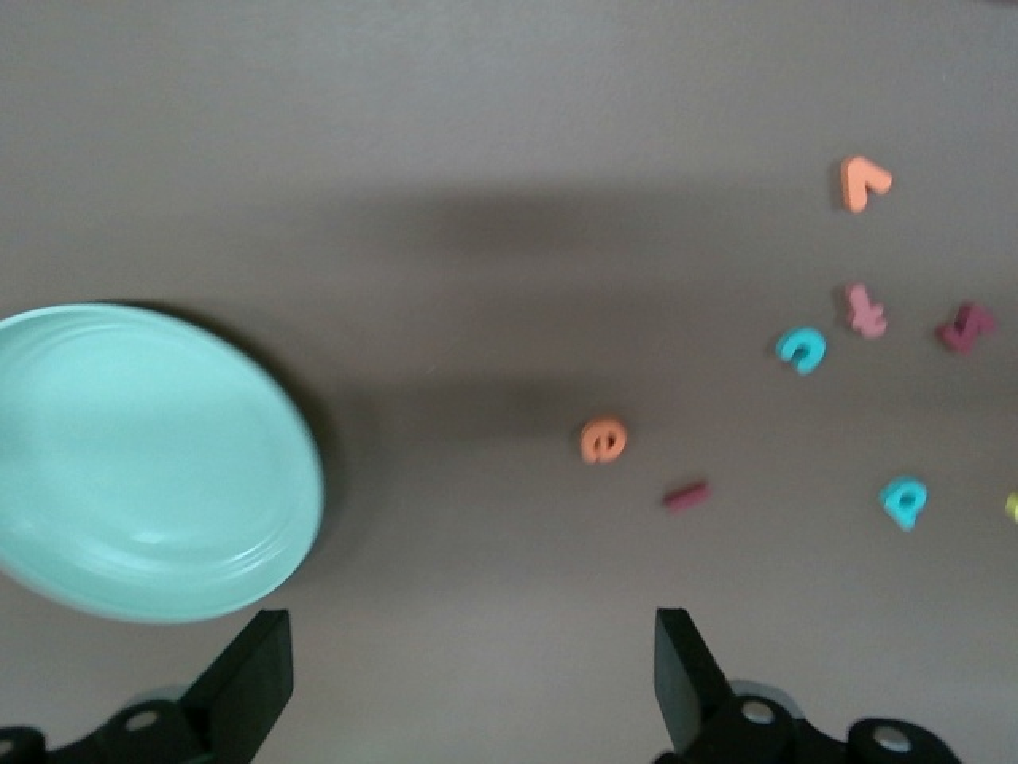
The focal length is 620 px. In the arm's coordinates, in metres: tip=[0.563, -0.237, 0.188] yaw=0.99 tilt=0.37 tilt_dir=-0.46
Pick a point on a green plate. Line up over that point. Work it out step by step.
Green plate: pixel (164, 486)
Going straight down, the gripper lands at: (477, 349)
Gap right in the picture ~ -0.184 m
Gap up in the picture ~ -0.074 m
Picture right, in the arm's axes = (cos(yaw), sin(yaw)) = (cos(0.99), sin(0.99)) = (0.549, 0.836)
Picture up, in the arm's axes = (-sin(yaw), cos(yaw)) = (-0.836, 0.549)
Move = gap right * picture right + gap up * picture up = -0.184 * (0.549, 0.836) + (-0.074) * (-0.836, 0.549) = (-0.039, -0.194) m
Goal = tip + move = (0.563, -0.237) + (-0.039, -0.194) = (0.524, -0.431) m
Distance to move = sqrt((-0.039)**2 + (-0.194)**2) = 0.198 m
Lined up already (within 0.02 m)? 0.198 >= 0.02, so no
